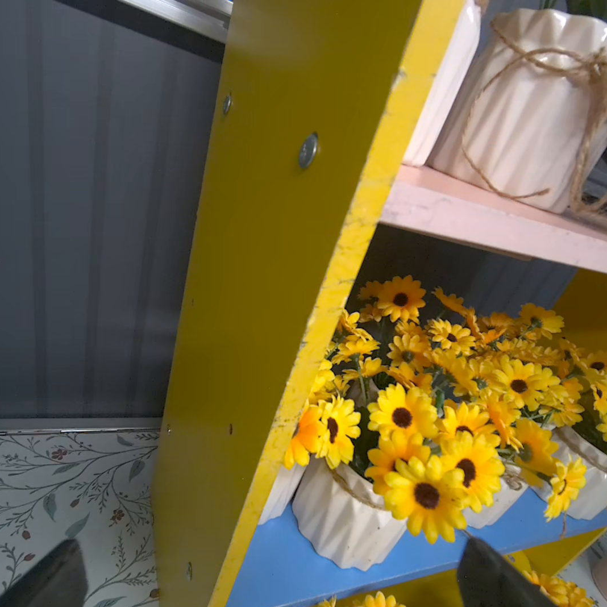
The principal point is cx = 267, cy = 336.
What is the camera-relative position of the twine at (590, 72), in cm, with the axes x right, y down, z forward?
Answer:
14.7, -11.5, 17.5
